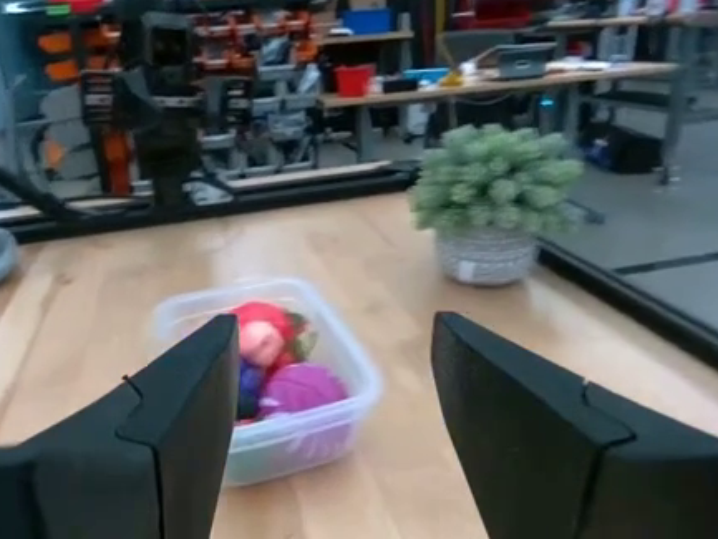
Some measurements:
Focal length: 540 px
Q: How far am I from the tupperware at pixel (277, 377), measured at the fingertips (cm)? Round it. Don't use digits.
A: Twenty-one centimetres
